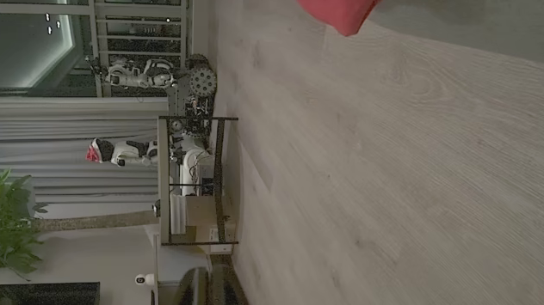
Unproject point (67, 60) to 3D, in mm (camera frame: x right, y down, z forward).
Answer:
(-1862, -849, 3858)

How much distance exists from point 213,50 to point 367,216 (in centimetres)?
266.2

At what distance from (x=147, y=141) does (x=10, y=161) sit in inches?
51.38

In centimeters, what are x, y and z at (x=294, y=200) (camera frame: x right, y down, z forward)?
(8.2, 17.7, 157.9)

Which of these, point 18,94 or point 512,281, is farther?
point 18,94

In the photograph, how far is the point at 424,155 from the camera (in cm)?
85.2

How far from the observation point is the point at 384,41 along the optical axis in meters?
0.994

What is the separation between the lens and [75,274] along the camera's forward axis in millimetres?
2885

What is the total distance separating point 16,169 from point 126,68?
1522mm

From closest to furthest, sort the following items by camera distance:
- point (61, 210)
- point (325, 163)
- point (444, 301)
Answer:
point (444, 301) → point (325, 163) → point (61, 210)

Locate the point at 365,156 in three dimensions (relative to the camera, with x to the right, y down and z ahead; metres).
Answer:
(0.217, 0.015, 1.071)

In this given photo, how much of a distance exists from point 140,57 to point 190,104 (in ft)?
1.980

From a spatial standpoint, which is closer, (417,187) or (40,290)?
(417,187)

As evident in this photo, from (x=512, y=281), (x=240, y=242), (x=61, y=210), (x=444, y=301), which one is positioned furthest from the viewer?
(x=61, y=210)

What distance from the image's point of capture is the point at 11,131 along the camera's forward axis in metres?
3.688

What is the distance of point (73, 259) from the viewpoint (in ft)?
9.992

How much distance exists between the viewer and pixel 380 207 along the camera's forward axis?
0.996 meters

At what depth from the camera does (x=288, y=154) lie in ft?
5.385

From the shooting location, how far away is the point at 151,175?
12.472 ft

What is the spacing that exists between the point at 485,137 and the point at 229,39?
7.415 ft

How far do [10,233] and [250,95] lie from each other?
2.460 m

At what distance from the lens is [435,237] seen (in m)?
0.810
